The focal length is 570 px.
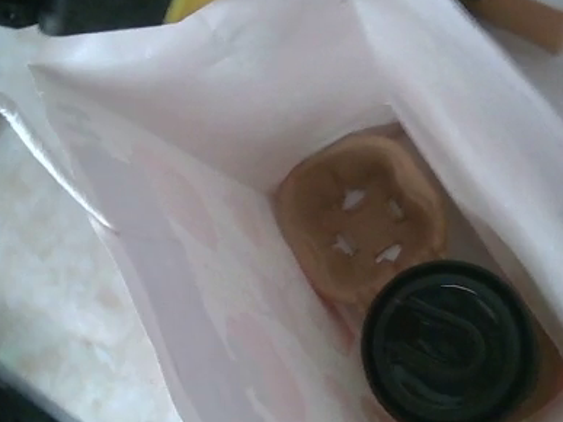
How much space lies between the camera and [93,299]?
19.49 inches

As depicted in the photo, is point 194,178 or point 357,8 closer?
point 357,8

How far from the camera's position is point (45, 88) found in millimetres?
206

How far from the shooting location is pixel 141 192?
22.5 centimetres

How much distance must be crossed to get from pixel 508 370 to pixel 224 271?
14.1 centimetres

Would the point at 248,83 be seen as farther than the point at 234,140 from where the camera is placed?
No

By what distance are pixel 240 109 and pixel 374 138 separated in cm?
12.5

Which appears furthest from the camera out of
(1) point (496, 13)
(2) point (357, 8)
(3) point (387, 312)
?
(1) point (496, 13)

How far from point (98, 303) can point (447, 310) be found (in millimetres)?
322

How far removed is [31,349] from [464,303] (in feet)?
1.284

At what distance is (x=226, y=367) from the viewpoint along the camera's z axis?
0.205m

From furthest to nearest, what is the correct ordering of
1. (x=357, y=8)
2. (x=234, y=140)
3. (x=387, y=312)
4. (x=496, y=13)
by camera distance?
1. (x=496, y=13)
2. (x=234, y=140)
3. (x=387, y=312)
4. (x=357, y=8)

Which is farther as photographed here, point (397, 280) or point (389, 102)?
point (389, 102)

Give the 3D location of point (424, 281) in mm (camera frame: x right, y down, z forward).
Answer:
(72, 35, 280)

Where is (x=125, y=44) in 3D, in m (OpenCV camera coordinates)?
(-0.056, -0.060, 0.220)

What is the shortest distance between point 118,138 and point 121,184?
0.089ft

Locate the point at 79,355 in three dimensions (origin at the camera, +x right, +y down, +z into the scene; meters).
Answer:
(-0.167, 0.121, 0.490)

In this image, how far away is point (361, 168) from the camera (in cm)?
40.2

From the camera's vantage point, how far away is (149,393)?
1.512 ft

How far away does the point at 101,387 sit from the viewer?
1.565 feet

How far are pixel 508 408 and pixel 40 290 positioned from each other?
408 millimetres

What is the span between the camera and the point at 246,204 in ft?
1.136

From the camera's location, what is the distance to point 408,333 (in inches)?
10.87
